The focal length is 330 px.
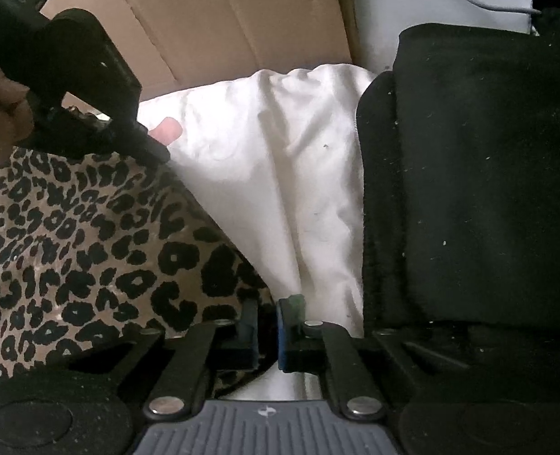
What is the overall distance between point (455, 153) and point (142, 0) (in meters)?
0.36

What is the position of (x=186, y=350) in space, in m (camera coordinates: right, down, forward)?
(-0.023, 0.030, 0.077)

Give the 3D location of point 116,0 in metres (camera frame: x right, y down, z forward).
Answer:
(-0.195, -0.277, 0.307)

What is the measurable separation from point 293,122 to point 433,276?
0.17m

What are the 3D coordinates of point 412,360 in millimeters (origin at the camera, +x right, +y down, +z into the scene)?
(32, 32, 73)

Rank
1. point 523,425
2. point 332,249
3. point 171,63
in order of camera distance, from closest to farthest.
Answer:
1. point 523,425
2. point 332,249
3. point 171,63

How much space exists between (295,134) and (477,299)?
0.591ft

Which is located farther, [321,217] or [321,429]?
[321,217]

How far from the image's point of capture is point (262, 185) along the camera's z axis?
0.753 feet

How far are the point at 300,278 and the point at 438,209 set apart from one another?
0.08m

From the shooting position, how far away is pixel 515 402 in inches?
1.95

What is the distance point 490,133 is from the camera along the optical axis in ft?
0.55

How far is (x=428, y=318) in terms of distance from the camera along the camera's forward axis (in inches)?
5.51

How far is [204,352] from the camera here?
0.255 feet

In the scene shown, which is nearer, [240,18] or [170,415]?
[170,415]

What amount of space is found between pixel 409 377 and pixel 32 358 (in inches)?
9.57

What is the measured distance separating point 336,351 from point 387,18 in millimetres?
325

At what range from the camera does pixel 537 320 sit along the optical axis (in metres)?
0.11

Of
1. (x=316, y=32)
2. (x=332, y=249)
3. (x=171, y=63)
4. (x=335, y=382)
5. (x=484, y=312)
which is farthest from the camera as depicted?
(x=171, y=63)

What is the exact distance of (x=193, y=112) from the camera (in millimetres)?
338

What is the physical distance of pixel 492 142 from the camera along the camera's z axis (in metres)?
0.16

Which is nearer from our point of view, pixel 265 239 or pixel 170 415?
pixel 170 415

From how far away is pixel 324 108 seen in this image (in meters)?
0.26
